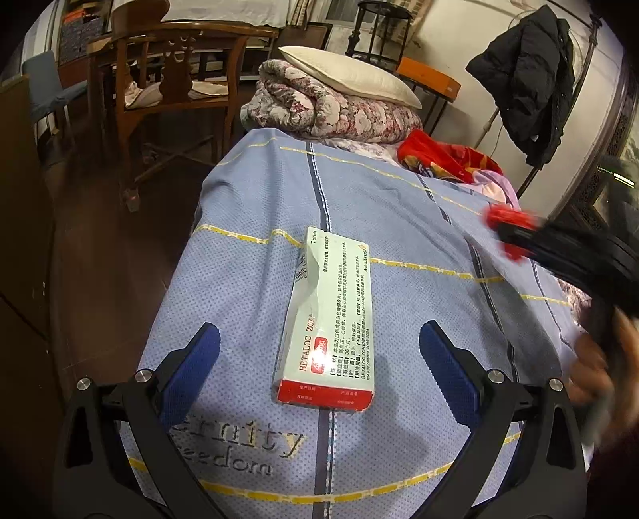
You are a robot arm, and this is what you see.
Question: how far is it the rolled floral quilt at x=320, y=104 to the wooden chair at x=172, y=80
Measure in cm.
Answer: That's roughly 48.6 centimetres.

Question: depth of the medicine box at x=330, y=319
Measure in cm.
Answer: That's 11.9 centimetres.

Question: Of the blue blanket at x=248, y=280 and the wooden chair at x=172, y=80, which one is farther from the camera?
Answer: The wooden chair is further.

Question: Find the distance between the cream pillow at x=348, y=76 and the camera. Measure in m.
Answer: Depth: 0.728 metres.

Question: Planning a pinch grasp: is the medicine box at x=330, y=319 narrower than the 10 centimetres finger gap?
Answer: Yes

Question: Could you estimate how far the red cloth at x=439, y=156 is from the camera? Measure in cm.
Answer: About 86.1 centimetres.

